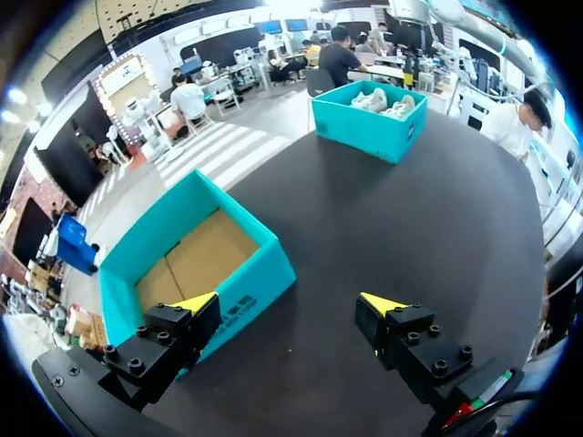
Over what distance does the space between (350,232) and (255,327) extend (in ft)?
0.854

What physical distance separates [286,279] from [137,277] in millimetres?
420

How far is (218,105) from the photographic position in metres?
3.392

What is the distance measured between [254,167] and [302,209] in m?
1.658

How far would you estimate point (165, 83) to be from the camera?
147.80 inches

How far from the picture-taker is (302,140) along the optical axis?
0.618 m

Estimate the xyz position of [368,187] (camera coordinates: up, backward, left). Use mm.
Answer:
(89, -442, -194)

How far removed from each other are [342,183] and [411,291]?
0.301 meters

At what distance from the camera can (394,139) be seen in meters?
0.413

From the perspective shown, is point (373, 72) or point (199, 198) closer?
point (199, 198)

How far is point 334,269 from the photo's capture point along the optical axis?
1.123 ft

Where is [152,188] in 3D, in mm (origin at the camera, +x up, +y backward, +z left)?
(525, -2320, 2045)

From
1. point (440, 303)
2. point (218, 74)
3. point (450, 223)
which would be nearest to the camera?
point (440, 303)

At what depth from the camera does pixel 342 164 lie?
50.8 cm

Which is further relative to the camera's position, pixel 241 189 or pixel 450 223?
pixel 241 189

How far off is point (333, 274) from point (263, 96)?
176.19 inches

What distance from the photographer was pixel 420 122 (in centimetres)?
49.8

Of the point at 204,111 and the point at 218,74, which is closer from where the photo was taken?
the point at 204,111

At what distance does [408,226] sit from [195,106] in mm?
3598

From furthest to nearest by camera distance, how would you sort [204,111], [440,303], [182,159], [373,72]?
[204,111] → [182,159] → [373,72] → [440,303]

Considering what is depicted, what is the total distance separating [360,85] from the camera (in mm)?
632

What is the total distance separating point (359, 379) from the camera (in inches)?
8.57

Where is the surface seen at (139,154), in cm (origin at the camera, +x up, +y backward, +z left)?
(183.0, -373.3, 397.5)
